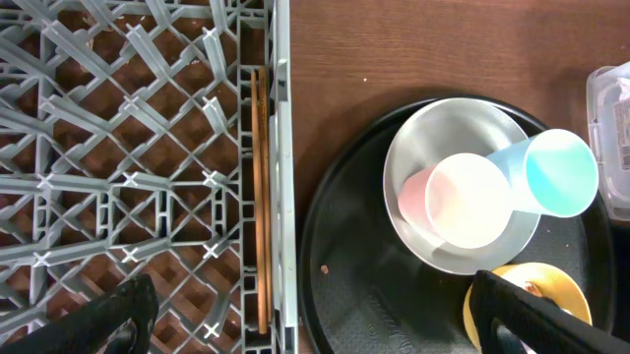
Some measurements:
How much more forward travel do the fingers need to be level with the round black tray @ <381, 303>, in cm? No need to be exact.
17

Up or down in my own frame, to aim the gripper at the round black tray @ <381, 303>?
down

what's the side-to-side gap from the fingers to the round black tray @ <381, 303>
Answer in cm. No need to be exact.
7 to the right

